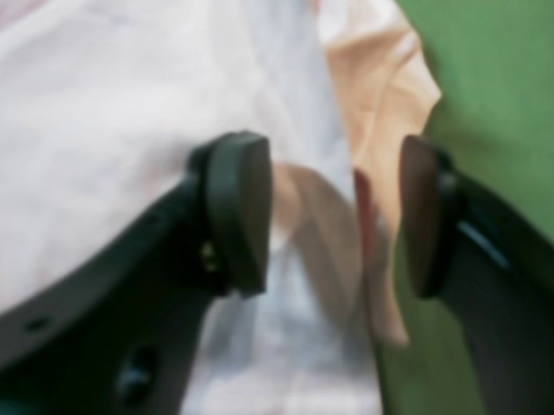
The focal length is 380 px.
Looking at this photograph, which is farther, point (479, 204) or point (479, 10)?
point (479, 10)

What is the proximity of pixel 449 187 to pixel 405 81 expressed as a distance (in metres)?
0.09

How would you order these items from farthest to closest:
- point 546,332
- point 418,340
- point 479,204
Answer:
point 418,340, point 479,204, point 546,332

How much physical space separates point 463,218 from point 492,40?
121 millimetres

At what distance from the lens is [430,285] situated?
0.09 m

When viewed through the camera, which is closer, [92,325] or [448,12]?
[92,325]

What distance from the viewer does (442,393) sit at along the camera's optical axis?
0.14m

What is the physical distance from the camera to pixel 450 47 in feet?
0.52

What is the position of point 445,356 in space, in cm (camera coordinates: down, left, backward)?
(5.7, -6.5, -14.1)

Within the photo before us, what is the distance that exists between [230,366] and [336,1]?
14.1 centimetres

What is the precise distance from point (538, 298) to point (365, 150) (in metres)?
0.10

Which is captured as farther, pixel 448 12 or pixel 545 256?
pixel 448 12

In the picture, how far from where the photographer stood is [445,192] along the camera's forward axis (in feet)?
0.26

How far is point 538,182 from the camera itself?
14.4 cm

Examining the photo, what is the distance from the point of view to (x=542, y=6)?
0.15m

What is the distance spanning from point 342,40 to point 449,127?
58mm

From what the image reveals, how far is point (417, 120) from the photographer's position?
15.2cm

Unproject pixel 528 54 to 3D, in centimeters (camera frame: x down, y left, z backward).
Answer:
(-6.7, -10.9, -15.0)

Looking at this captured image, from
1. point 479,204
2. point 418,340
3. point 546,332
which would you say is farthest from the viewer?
point 418,340

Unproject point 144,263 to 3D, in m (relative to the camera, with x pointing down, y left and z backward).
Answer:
(0.010, 0.024, -0.075)

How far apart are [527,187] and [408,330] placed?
0.250 ft

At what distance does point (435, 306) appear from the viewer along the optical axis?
0.14 metres

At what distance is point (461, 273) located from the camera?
3.17 inches
